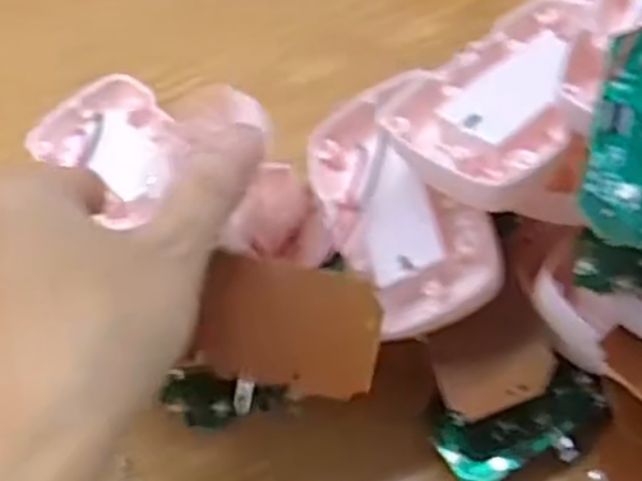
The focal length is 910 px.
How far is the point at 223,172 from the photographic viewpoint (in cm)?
26.5

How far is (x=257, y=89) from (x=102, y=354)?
240mm

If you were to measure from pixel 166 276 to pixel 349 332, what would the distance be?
0.234 ft

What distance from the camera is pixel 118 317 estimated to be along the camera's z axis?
211 mm

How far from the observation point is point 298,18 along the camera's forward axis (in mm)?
462

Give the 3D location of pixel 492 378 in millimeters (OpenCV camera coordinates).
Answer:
(57, 46, 299)

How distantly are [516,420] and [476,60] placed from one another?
0.412ft

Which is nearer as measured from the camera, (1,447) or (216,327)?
(1,447)

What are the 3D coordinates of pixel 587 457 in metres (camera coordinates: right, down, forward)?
(0.096, 0.078, 0.319)

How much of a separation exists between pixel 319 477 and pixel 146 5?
260mm

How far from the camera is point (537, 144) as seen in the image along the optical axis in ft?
0.872

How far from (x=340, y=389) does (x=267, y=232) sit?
86 mm

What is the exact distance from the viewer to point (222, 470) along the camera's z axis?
0.329 metres

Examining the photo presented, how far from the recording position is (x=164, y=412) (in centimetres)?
34.3

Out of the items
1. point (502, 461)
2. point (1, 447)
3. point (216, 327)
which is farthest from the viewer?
point (502, 461)

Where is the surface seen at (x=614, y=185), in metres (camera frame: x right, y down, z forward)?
(0.075, -0.014, 0.229)

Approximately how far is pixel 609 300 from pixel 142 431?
176 millimetres

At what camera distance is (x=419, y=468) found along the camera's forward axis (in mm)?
325

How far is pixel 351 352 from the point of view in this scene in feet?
0.925

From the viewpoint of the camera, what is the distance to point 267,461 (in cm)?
33.2

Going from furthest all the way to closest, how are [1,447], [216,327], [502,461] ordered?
[502,461] > [216,327] > [1,447]
